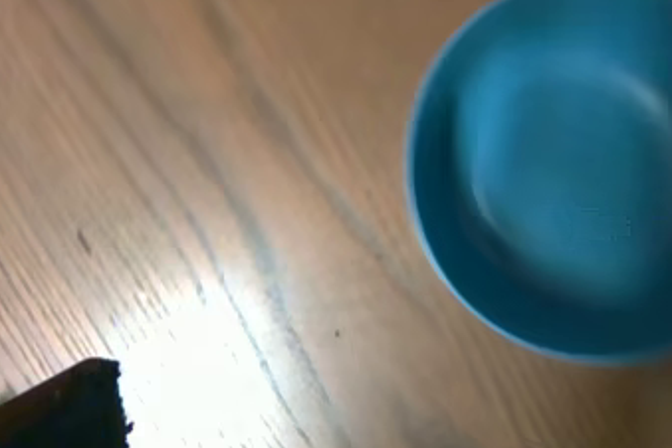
Tell me the sideways offset of the blue bowl at column 601, row 147 relative to the end effector. In cm, please. Answer in JSON. Positive means right.
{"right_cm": 9.5}
